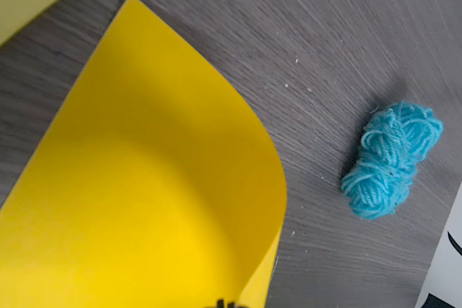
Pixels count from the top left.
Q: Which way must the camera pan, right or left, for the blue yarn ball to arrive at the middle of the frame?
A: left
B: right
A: B
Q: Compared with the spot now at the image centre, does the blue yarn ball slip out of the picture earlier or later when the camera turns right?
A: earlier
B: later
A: B
